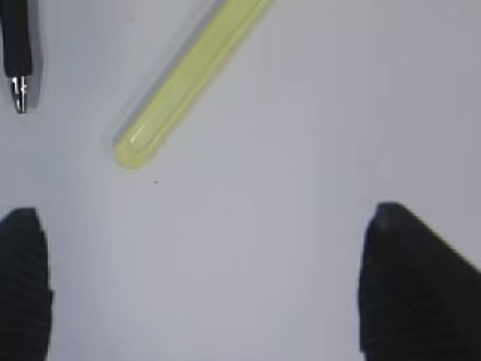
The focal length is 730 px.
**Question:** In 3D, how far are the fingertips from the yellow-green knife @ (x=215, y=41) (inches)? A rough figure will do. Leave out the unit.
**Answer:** 8

